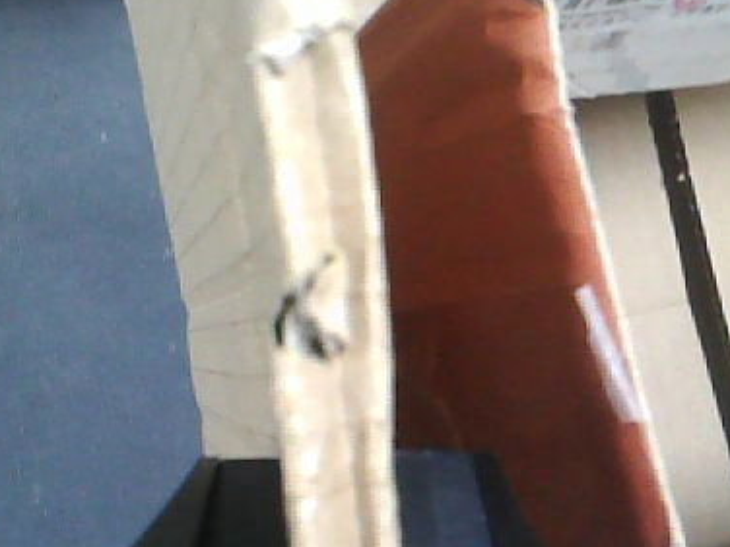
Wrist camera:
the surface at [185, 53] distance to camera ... 0.126 m
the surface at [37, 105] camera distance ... 0.657 m
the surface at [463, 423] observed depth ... 0.172 m
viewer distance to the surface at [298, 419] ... 0.078 m
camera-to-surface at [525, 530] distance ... 0.089 m
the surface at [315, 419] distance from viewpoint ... 0.079 m
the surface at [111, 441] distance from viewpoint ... 0.555 m
